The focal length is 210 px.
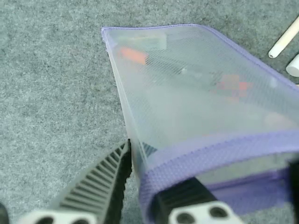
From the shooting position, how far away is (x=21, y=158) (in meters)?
0.26

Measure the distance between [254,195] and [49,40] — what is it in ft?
0.86

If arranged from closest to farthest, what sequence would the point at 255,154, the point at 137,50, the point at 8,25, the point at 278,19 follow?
the point at 255,154 < the point at 137,50 < the point at 8,25 < the point at 278,19

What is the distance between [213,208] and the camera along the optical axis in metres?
0.07

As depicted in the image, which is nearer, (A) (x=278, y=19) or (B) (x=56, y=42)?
(B) (x=56, y=42)

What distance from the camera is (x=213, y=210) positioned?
7.3 centimetres

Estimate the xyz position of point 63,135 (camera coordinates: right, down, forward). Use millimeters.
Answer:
(-104, 29, 259)

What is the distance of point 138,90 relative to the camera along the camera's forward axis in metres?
0.16

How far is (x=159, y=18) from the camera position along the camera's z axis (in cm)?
26.3

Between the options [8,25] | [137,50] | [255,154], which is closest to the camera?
[255,154]

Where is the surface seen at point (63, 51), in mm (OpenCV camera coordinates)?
(-103, -73, 255)

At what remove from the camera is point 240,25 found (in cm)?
27.1

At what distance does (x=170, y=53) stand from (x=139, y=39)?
0.05m

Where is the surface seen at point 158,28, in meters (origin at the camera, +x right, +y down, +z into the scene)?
(0.012, -0.103, 0.260)

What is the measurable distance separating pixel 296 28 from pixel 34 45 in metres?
0.33

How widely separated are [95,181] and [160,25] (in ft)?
0.73

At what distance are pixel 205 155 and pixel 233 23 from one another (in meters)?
0.24

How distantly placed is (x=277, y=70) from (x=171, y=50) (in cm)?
15.3

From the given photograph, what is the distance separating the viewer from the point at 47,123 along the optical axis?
0.844ft

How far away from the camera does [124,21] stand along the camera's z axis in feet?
0.85

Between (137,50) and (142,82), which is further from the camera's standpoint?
(137,50)

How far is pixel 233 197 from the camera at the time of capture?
0.13m

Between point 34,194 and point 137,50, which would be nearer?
point 137,50
